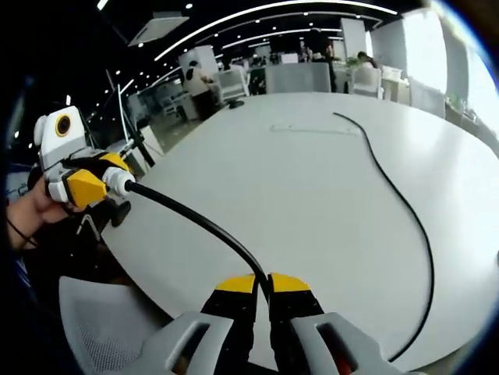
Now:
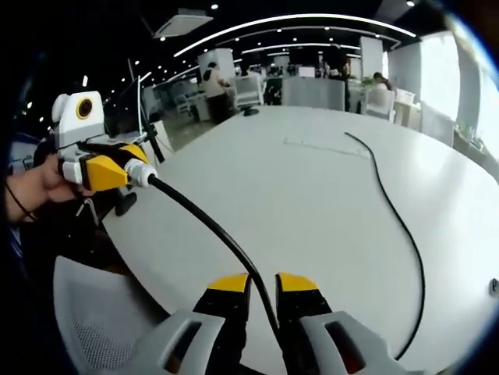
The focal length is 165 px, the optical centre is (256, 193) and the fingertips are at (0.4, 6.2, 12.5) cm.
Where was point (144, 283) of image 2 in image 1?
[147, 290]
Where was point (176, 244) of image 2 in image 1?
[173, 248]
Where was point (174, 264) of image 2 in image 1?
[173, 267]
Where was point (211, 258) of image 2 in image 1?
[210, 257]
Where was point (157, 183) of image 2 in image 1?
[137, 188]
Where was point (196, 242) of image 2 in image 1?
[193, 243]
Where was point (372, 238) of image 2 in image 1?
[372, 216]
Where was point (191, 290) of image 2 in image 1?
[195, 292]
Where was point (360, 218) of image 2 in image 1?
[357, 197]
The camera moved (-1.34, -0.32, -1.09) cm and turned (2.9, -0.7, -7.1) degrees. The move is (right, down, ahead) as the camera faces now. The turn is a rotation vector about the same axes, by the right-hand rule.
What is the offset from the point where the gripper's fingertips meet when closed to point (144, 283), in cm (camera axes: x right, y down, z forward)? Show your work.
In image 1: (147, 290)
Lens distortion: too large to triangulate
Depth ≈ 22.6 cm
Right of the camera ≈ -21.4 cm
Down from the camera ≈ 17.1 cm
From the fingertips = (right, down, depth) - fingertips = (-21.4, 17.1, 22.6) - (0.4, 6.2, 12.5) = (-21.8, 10.9, 10.1) cm
Between the fingers? no
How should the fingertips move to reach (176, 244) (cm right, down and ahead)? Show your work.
In image 1: (173, 248)
Lens distortion: too large to triangulate
Depth ≈ 29.3 cm
Right of the camera ≈ -16.2 cm
Down from the camera ≈ 10.3 cm
From the fingertips = (right, down, depth) - fingertips = (-16.2, 10.3, 29.3) - (0.4, 6.2, 12.5) = (-16.6, 4.1, 16.8) cm
Between the fingers? no
